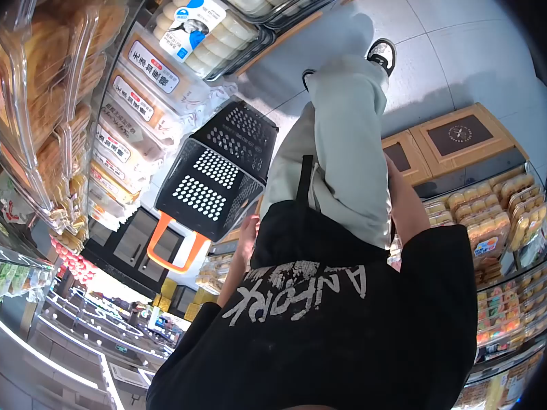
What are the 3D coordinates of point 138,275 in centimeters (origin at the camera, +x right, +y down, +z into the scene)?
(-144.5, 76.3, 183.9)

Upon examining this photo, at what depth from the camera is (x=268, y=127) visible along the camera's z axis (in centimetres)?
106.9

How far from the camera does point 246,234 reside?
557 millimetres

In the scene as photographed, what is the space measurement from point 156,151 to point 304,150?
384 millimetres

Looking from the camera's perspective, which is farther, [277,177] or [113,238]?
[113,238]

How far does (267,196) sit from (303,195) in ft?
0.377

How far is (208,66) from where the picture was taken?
11.94 inches

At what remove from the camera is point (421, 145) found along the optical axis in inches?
28.97

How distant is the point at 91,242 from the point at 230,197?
1.680 metres

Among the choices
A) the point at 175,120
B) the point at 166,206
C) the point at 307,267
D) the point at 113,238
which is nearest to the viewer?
the point at 307,267

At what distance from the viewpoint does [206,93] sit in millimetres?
375

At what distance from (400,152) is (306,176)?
66.1cm

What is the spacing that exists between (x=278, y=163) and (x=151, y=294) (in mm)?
2205

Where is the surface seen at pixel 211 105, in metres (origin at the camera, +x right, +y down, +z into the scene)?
(-0.129, -0.217, 0.402)

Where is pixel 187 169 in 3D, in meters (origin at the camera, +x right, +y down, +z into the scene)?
(-0.458, -0.192, 1.047)

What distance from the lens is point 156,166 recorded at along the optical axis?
0.486 meters

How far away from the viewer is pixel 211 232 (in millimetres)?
1035

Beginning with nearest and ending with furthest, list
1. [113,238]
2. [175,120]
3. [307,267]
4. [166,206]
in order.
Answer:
1. [307,267]
2. [175,120]
3. [166,206]
4. [113,238]

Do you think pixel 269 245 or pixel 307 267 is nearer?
pixel 307 267

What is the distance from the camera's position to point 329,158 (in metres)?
0.373

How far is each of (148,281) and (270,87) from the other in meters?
2.188

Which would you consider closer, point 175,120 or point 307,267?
point 307,267

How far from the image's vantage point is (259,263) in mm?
430
